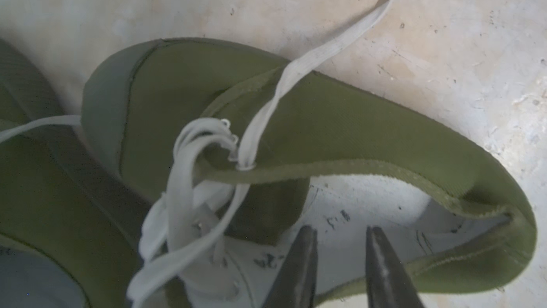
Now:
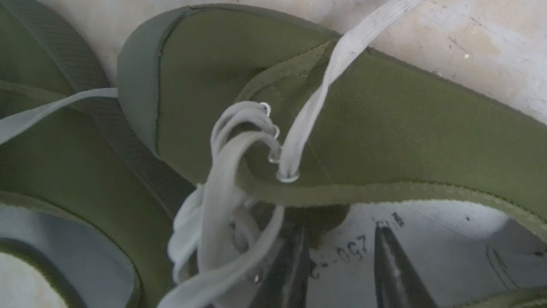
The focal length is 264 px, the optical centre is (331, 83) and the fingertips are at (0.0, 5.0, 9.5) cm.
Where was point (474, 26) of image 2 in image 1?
[395, 56]
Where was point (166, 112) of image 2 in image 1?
[132, 133]
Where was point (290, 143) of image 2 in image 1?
[247, 140]
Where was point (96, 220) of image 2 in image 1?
[47, 247]
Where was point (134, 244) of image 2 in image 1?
[86, 271]
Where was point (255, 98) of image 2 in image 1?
[217, 114]
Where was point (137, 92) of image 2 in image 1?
[103, 116]
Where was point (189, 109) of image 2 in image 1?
[158, 127]
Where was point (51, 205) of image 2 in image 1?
out of view
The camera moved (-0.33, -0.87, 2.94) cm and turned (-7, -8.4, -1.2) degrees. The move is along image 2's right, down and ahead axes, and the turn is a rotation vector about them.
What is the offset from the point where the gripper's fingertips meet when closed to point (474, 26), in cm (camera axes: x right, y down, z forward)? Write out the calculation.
In image 1: (395, 56)
Lens distortion: small
Corrected for the turn = (395, 56) rotated by (7, 8.4, 1.2) degrees = (441, 22)
Shift in x = 441 - 474 = -33 px
Pixels from centre = 441 - 331 = 110 px
Depth = (focal length * move right - pixels from centre * move ahead) / shift = (264 * (-0.33) - 110 * 2.94) / (-33) = (-87.12 - 323.4) / (-33) = -410.52 / (-33) = 12.4 cm
Right of the camera ~ 6.7 cm
Down from the camera ~ -2.5 cm
From the fingertips = (right, down, depth) - fingertips = (6.7, -2.5, 12.4) - (0.0, 5.0, 9.5) = (6.7, -7.5, 2.9) cm
Between the fingers? no
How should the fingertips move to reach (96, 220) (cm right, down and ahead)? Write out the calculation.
In image 1: (47, 247)
Lens distortion: small
Corrected for the turn = (47, 247) rotated by (7, 8.4, 1.2) degrees = (130, 184)
Shift in y = 184 - 220 = -36 px
Pixels from centre = 184 - 83 = 101 px
Depth = (focal length * move down - pixels from centre * move ahead) / shift = (264 * (-0.87) - 101 * 2.94) / (-36) = (-229.68 - 296.94) / (-36) = -526.62 / (-36) = 14.6 cm
Right of the camera ~ -13.1 cm
Down from the camera ~ 7.1 cm
From the fingertips = (right, down, depth) - fingertips = (-13.1, 7.1, 14.6) - (0.0, 5.0, 9.5) = (-13.1, 2.1, 5.1) cm
Between the fingers? no
